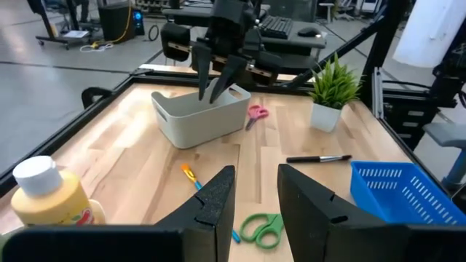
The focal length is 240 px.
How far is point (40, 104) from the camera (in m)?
2.38
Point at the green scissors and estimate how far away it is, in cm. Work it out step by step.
Position in the image: (272, 226)
Edges: (239, 229), (281, 232)
Apparent span = √((281 − 239)² + (232 − 229)²) = 42 px
Physical span ≈ 5.9 cm
Depth = focal length × physical span ÷ apparent span = 240 × 5.9 ÷ 42 = 33.7 cm
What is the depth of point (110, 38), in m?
4.26
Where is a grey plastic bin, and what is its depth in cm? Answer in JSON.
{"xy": [194, 121], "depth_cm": 45.2}
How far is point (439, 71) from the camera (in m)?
0.70
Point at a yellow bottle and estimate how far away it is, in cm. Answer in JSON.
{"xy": [49, 200], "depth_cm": 19.3}
